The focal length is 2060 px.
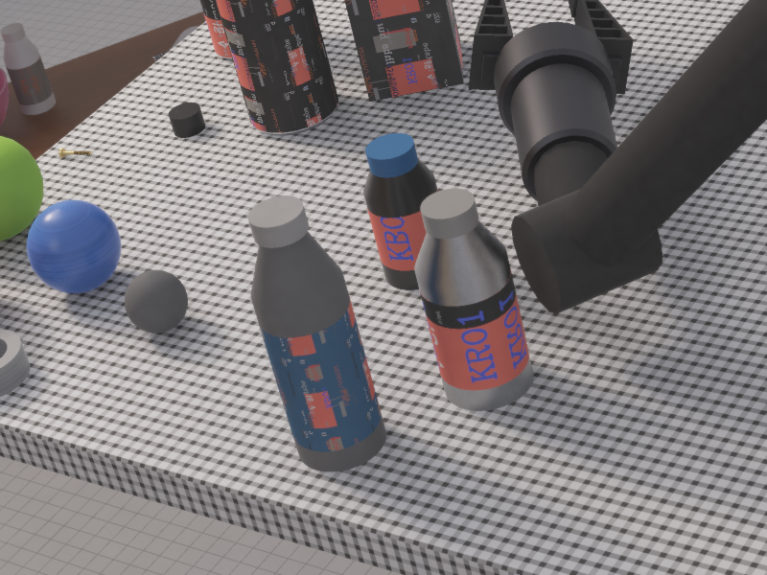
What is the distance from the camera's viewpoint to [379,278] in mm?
1296

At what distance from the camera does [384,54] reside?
4.809 feet

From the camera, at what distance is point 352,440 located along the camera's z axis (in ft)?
3.724

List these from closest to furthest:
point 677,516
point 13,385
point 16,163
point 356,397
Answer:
point 677,516 < point 356,397 < point 13,385 < point 16,163

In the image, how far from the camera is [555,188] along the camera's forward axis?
1180 mm

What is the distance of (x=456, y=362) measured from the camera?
114.7 cm

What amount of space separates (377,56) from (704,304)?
37.2 centimetres

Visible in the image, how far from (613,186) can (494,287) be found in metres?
0.089

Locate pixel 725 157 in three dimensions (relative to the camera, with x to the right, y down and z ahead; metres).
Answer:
(0.172, -0.065, 1.035)

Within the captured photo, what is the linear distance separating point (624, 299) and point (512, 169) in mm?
181

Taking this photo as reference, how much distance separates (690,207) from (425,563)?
1.072 ft

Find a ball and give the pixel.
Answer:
(155, 301)

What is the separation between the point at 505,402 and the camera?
1161 mm

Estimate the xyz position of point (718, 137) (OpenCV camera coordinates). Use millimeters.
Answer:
(165, -74, 1013)

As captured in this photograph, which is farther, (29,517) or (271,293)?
(29,517)

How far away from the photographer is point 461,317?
3.694ft

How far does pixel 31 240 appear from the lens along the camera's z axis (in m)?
1.331

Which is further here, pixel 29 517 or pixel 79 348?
pixel 29 517
